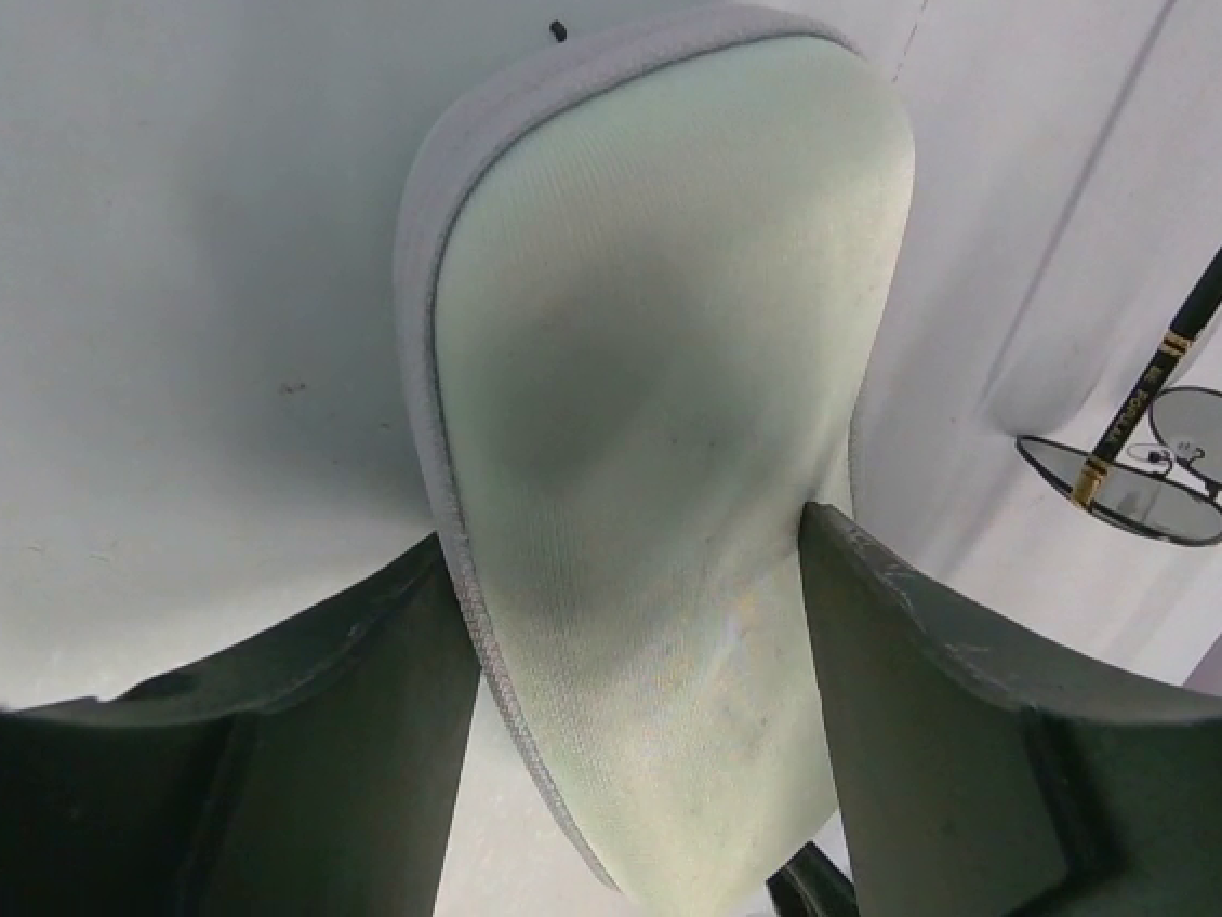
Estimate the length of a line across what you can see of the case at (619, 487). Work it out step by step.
Real size ~ 13.4 cm
Endpoints: (575, 849), (678, 16)
Size in the image = sqrt((678 - 575)**2 + (849 - 16)**2) = 839 px
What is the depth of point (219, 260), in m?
0.104
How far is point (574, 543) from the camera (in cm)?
11.7
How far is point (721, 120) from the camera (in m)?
0.110
